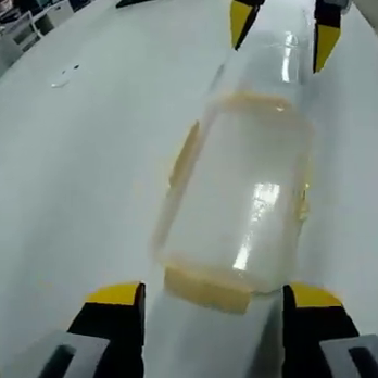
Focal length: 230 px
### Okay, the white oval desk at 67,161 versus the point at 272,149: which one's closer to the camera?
The point at 272,149.

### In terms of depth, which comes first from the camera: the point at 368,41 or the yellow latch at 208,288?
The yellow latch at 208,288.

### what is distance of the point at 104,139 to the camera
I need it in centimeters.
Around 25.0 centimeters.

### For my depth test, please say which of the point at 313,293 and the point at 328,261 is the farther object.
The point at 328,261.

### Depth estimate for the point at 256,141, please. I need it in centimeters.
Around 20.6 centimeters.

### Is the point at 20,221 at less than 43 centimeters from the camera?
Yes.

